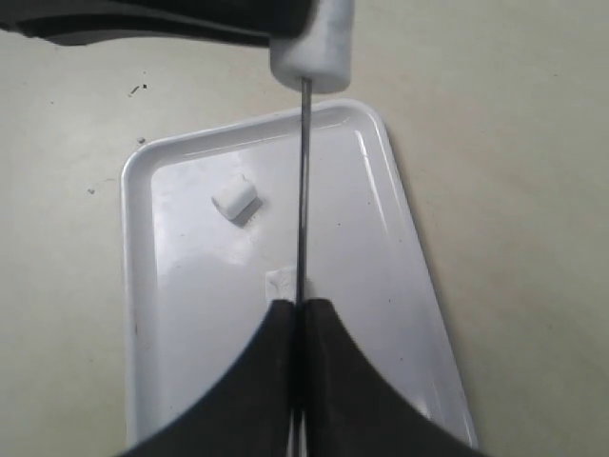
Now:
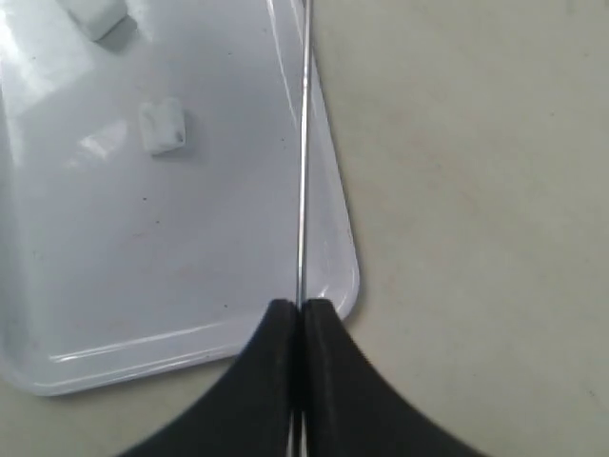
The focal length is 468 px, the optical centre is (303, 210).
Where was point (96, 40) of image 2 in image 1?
[231, 219]
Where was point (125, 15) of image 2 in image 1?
[255, 198]
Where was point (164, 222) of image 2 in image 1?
hidden
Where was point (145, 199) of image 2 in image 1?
hidden
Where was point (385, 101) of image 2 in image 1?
[487, 261]
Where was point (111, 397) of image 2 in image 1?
out of view
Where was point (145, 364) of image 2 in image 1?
out of view
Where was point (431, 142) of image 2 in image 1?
[539, 300]
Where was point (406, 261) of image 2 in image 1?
[527, 427]
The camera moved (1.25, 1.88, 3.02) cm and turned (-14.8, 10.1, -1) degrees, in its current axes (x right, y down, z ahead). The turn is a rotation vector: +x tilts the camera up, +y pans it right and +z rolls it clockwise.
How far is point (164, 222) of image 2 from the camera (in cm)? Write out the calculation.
Same point in image 1: hidden, so can't triangulate
Estimated depth: about 25.1 cm
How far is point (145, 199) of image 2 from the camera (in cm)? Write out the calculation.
Same point in image 1: hidden, so can't triangulate
Estimated depth: about 25.2 cm
